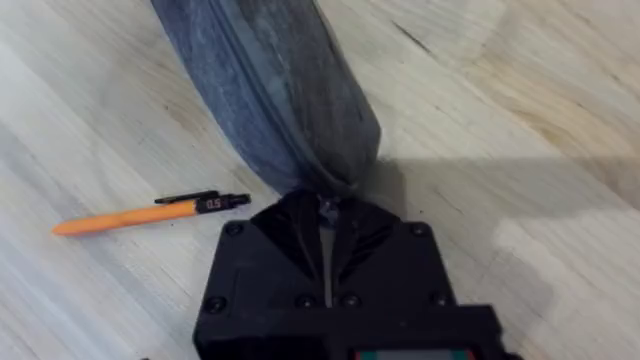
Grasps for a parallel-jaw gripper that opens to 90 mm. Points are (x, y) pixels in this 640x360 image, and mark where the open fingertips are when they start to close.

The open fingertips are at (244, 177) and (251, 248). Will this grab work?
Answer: No

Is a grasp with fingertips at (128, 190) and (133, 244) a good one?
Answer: Yes

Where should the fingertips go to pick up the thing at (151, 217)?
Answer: [[144, 185], [152, 238]]

